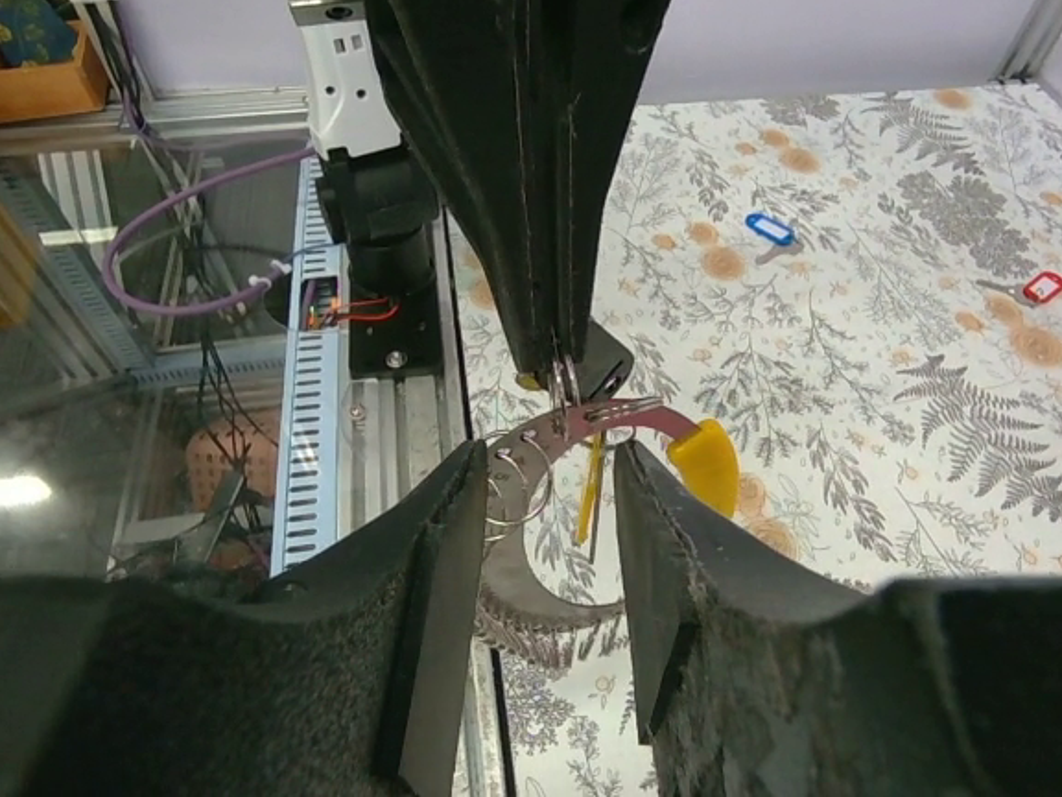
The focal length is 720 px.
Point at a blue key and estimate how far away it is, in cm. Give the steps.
Position in the image: (767, 229)
Opposite edges: (747, 214), (793, 241)
Apparent span = √((793 − 747)² + (241 − 214)²) = 53 px
True span ≈ 4.9 cm
Distance = focal length × true span ÷ apparent span = 720 × 4.9 ÷ 53 = 66.6 cm
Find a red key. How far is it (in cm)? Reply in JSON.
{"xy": [1044, 286], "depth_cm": 62.7}
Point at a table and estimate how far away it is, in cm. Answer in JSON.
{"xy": [882, 392], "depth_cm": 55.2}
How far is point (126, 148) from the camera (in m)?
0.700
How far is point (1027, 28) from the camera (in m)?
0.854
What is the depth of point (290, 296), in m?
0.587
